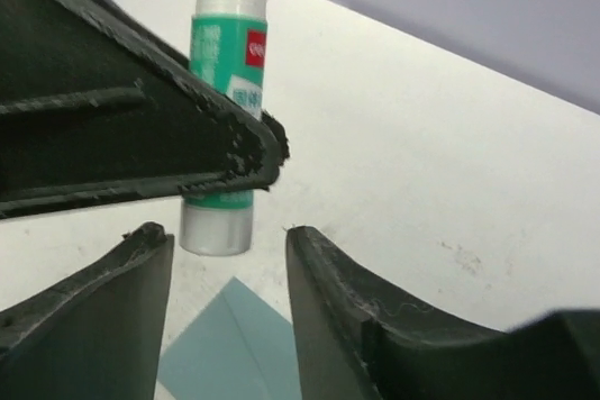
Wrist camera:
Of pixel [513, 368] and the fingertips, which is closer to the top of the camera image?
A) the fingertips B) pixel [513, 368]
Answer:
A
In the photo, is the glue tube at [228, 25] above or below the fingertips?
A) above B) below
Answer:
A
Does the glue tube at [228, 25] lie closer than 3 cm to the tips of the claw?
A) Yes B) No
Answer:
B
